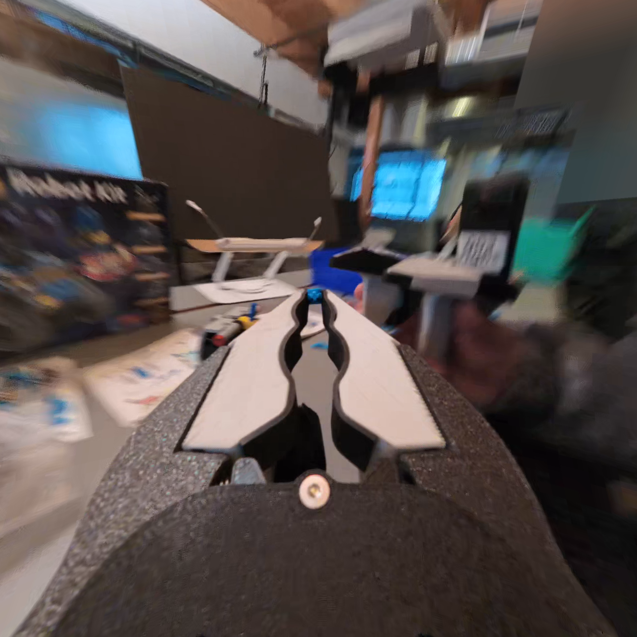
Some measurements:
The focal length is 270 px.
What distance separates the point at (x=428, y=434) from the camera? 66 mm.
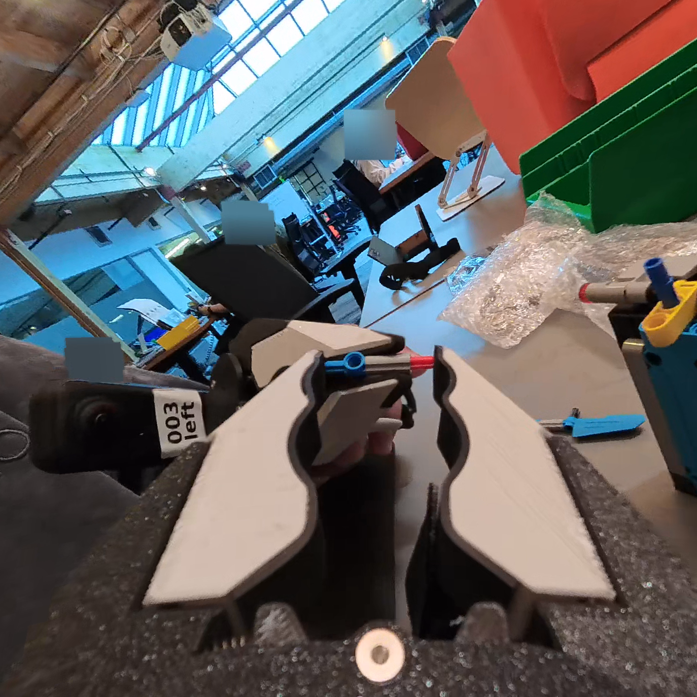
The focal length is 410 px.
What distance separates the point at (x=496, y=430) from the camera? 91 mm.
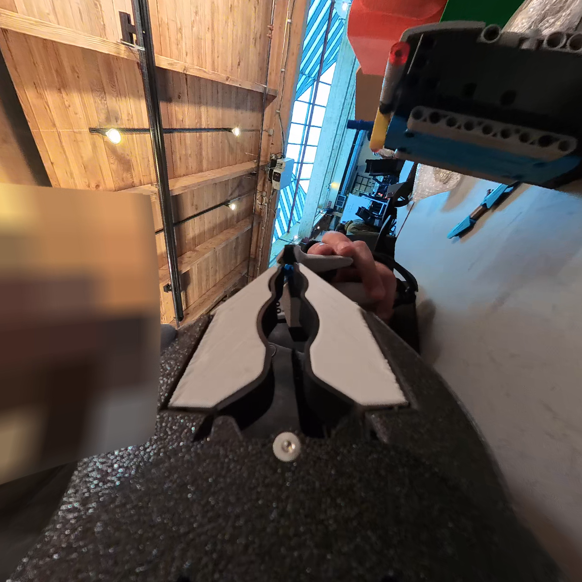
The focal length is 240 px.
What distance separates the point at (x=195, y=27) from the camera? 2905 mm.
